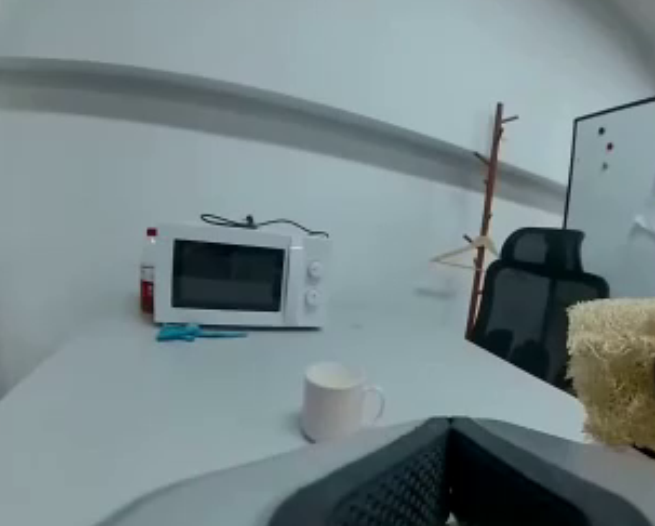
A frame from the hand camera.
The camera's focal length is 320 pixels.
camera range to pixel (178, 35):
101.0 cm.
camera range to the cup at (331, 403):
40.6 cm.
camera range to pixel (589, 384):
10.8 cm.
